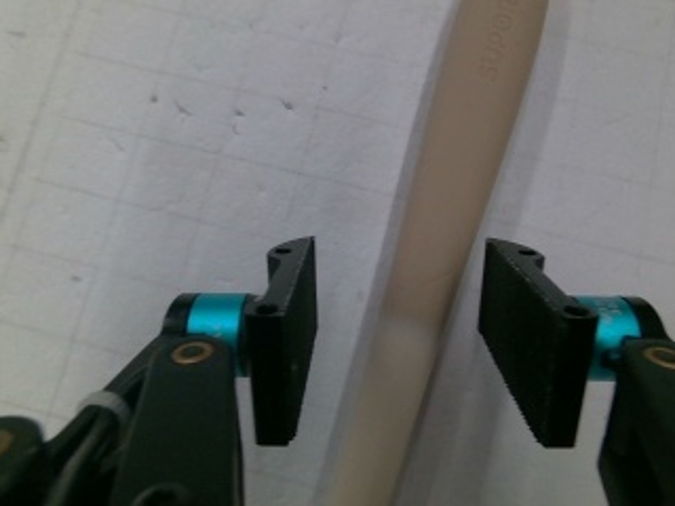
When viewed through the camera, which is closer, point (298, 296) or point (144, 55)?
point (298, 296)

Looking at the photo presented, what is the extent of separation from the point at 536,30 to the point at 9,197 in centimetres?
14.8

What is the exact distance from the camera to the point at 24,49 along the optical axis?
0.452 ft

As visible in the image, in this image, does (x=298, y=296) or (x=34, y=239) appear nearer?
(x=298, y=296)

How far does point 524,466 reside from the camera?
114mm

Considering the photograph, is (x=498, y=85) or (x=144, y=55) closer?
(x=498, y=85)

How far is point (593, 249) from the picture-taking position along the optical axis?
0.12 meters

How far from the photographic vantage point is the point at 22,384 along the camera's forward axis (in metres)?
0.12

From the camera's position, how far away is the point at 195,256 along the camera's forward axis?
0.13 m

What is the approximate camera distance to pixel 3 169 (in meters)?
0.13

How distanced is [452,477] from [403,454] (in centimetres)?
1.9

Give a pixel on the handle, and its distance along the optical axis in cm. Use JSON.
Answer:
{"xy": [437, 211], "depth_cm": 10.1}

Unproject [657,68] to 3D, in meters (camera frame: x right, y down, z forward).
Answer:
(0.093, -0.054, 0.128)

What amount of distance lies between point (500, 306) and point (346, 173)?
0.06 meters

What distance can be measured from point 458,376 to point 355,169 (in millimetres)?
62

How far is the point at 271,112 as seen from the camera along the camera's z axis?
0.431ft

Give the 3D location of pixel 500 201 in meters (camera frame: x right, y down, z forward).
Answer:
(0.045, -0.014, 0.124)

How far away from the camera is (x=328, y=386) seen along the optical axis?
11.9cm
